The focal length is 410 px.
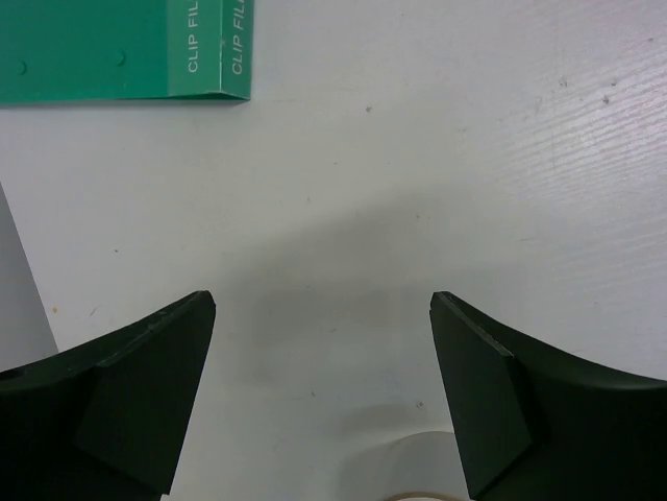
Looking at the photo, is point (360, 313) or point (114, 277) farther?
point (114, 277)

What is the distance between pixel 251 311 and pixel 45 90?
0.648ft

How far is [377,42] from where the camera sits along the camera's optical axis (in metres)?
0.192

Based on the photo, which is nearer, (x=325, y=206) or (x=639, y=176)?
(x=639, y=176)

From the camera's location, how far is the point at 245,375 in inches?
9.76

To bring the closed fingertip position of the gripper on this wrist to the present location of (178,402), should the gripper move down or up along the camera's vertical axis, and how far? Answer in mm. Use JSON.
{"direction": "down", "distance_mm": 27}

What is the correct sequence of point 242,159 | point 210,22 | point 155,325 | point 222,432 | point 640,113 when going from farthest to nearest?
point 222,432 → point 242,159 → point 210,22 → point 640,113 → point 155,325

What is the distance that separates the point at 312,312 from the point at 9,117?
26.5 cm

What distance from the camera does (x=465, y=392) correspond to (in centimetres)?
11.2

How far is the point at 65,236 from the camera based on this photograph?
28.7 centimetres

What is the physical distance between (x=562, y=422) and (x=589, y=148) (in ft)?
0.473

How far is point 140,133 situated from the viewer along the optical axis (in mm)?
250

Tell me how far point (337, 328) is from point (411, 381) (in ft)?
0.155

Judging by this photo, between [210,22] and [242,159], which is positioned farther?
[242,159]

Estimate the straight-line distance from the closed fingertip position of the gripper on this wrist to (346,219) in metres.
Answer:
0.071

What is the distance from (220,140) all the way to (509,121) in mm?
151

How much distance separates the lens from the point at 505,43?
173 mm

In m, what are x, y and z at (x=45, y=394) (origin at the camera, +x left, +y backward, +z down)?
(0.048, -0.066, 0.023)

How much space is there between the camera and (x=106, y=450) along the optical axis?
0.272 ft

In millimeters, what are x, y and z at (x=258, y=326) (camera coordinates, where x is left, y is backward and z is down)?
(45, -239, 41)

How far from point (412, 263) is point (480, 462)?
0.112 metres

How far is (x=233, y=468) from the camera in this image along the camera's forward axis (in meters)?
0.262

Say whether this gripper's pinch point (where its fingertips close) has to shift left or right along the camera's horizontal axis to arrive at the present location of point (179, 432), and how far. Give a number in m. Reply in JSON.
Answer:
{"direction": "left", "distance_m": 0.041}

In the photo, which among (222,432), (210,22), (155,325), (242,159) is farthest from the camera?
(222,432)

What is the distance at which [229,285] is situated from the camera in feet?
0.794

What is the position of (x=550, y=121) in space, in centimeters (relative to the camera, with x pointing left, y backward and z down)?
(-9.1, -17.1, -5.7)

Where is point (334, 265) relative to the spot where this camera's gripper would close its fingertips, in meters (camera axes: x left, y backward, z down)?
(-0.005, -0.067, -0.011)
